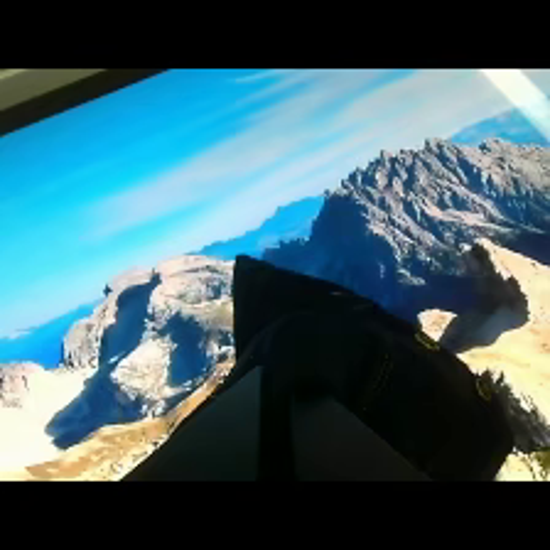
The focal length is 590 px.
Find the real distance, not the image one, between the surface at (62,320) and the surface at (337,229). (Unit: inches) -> 18.4 in.
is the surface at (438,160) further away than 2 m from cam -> No.
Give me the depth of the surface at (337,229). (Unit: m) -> 0.980 m.
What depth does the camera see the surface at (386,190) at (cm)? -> 101.2 cm.
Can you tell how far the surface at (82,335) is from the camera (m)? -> 0.915 m.
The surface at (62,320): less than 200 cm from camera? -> Yes.
